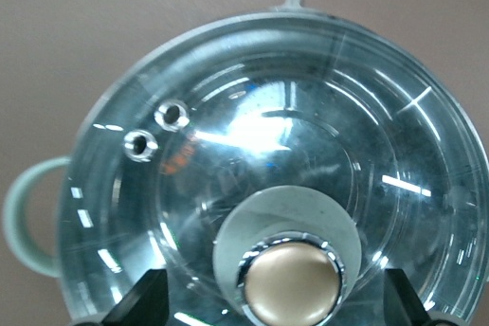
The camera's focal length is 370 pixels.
The distance from the camera to the tan knob is 14.9 centimetres.
A gripper closing on the tan knob needs an opening of about 3.8 centimetres.
